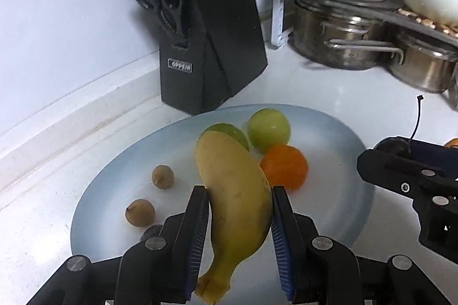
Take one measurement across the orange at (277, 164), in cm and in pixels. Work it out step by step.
True size ≈ 4.5 cm
Endpoints: (261, 159), (307, 175)
Apparent size = √((307 − 261)² + (175 − 159)²) = 49 px
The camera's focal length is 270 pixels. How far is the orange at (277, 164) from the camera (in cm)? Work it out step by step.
Depth = focal length × true size / apparent size = 270 × 4.5 / 49 = 24.8 cm
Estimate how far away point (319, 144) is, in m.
0.303
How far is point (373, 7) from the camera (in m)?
0.380
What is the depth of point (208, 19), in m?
0.283
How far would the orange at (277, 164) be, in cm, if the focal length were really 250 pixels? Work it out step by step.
Depth = focal length × true size / apparent size = 250 × 4.5 / 49 = 23.0 cm
